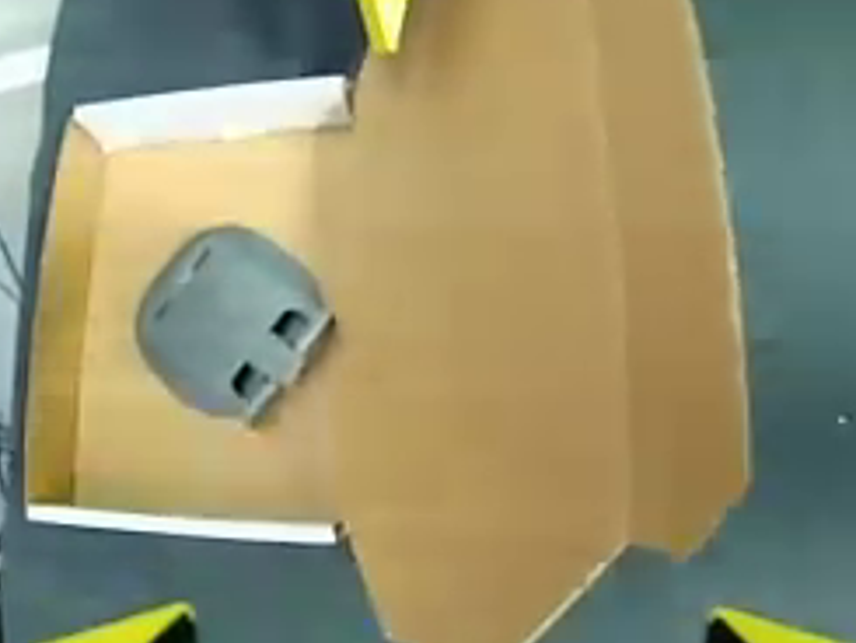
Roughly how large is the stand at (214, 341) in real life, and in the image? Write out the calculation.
Physical size ≈ 8.4 cm
Endpoints: (173, 394), (286, 252)
Size in the image = sqrt((286 - 173)^2 + (394 - 252)^2) = 181 px
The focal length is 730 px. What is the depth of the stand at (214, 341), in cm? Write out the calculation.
Depth = focal length * physical size / size in the image = 730 * 8.4 / 181 = 33.9 cm
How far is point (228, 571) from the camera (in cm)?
31.1
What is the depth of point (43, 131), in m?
0.369
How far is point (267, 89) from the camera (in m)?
0.319
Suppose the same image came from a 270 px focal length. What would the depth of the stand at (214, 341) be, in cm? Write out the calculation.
Depth = focal length * physical size / size in the image = 270 * 8.4 / 181 = 12.5 cm
